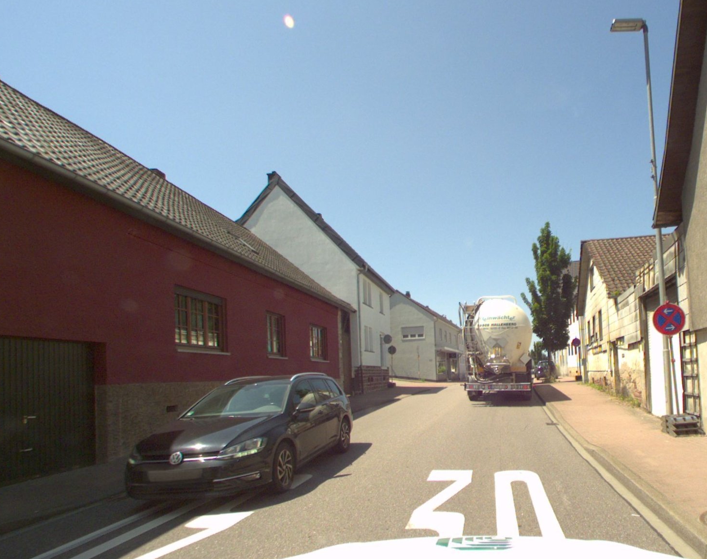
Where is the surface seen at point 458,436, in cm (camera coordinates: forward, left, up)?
(910, -213, -316)

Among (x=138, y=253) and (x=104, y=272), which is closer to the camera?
(x=104, y=272)

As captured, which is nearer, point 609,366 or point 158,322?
point 158,322

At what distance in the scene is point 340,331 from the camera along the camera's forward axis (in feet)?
77.6

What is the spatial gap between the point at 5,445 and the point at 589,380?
22.3 m

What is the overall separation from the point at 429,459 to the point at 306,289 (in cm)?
1166

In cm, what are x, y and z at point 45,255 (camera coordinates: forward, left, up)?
(889, 461, 25)

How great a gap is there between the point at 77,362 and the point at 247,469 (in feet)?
15.9

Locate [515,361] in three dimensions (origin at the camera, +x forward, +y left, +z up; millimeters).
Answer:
(15463, -5662, -2757)

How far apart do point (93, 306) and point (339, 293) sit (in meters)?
18.1

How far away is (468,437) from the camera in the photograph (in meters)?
8.83

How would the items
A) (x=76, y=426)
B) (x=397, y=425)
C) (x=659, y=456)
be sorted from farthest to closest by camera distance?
(x=397, y=425) > (x=76, y=426) > (x=659, y=456)

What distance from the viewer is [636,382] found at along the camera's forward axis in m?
11.7

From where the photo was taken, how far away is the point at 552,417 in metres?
11.6

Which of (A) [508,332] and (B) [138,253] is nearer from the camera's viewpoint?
(B) [138,253]

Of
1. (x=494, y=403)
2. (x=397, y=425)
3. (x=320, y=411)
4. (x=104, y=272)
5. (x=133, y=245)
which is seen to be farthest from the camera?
(x=494, y=403)

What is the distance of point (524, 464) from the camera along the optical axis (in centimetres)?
624

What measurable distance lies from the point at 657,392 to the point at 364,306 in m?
19.7

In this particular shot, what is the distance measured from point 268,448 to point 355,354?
20487 millimetres

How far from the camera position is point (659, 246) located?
919 cm

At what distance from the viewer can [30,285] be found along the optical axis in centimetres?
856

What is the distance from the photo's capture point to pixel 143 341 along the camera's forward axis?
10741mm

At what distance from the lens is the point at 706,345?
21.8ft
